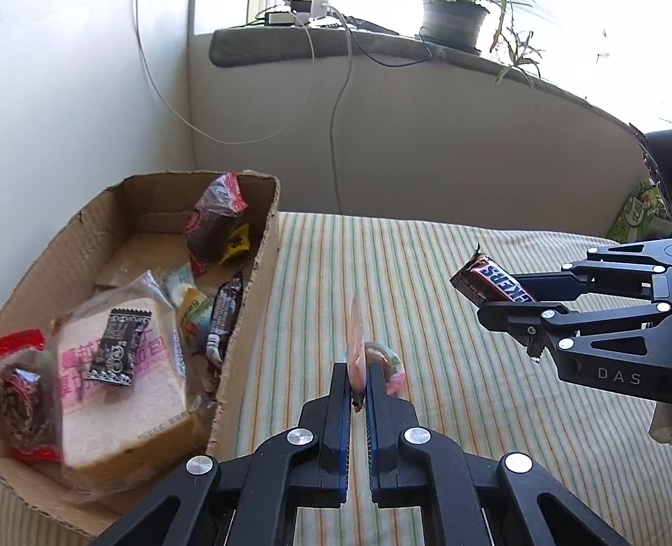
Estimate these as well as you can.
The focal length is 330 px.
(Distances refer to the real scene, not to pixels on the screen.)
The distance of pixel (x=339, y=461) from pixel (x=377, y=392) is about 30 mm.
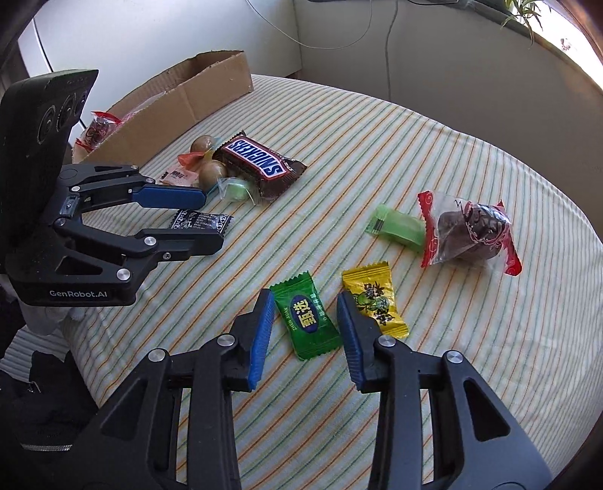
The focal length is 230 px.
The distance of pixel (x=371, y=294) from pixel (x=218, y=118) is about 256 mm.
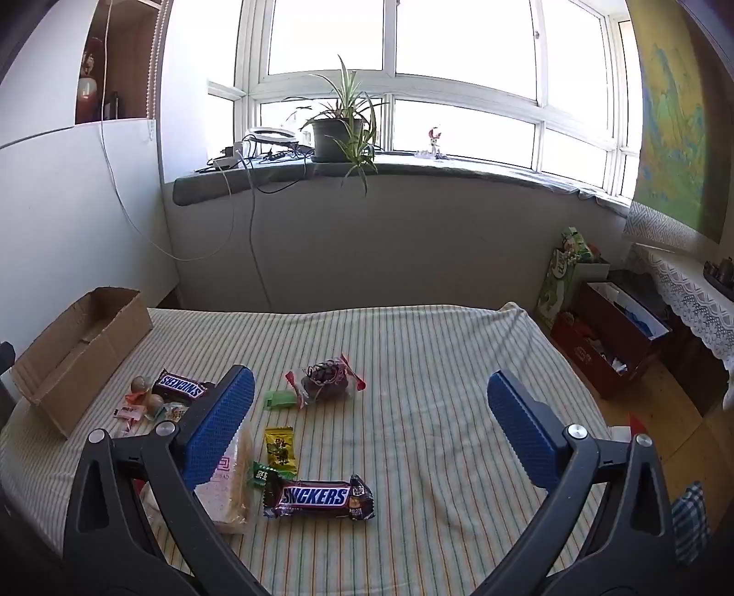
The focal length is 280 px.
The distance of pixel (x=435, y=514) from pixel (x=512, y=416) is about 154 mm.
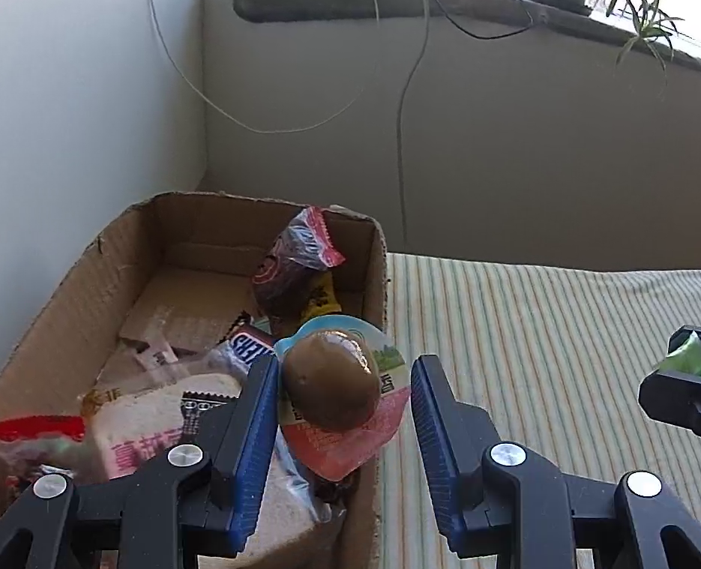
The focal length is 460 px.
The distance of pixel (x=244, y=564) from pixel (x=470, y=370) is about 184 mm.
